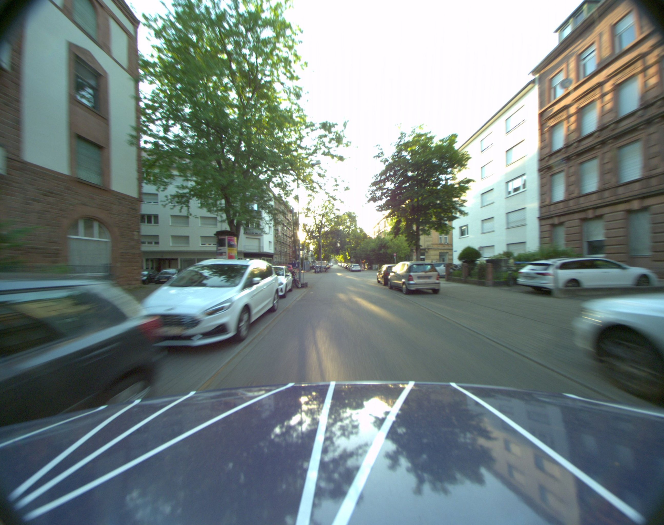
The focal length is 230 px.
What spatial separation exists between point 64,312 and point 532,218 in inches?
951

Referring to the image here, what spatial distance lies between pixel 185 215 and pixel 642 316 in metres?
38.3

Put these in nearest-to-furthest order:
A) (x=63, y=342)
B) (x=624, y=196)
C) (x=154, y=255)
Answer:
(x=63, y=342)
(x=624, y=196)
(x=154, y=255)

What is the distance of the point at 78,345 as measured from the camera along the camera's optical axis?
68.4 inches

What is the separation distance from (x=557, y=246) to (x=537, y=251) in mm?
3930

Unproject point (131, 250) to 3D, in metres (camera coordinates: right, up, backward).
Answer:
(-11.52, 0.84, -13.33)

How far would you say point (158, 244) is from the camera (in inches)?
1227

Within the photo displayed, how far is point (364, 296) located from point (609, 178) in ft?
50.2

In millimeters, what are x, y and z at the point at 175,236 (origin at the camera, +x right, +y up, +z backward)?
(-21457, 3809, -31654)

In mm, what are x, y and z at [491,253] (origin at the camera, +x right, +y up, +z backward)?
(15663, 1189, -23147)

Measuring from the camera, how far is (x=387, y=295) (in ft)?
39.6

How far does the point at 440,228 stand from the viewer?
51.4ft

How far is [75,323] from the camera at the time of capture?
1794 millimetres

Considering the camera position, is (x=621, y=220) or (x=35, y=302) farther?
(x=621, y=220)

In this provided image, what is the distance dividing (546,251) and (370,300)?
41.7ft

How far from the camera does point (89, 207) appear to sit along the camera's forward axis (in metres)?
11.1

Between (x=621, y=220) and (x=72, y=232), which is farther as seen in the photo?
(x=621, y=220)

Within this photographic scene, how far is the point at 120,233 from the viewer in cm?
1265

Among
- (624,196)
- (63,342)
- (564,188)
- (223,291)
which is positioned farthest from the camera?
(564,188)

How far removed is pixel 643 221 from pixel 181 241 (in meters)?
41.6

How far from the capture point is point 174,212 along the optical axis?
3135cm

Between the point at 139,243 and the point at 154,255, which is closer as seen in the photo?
the point at 139,243

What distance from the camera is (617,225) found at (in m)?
12.6
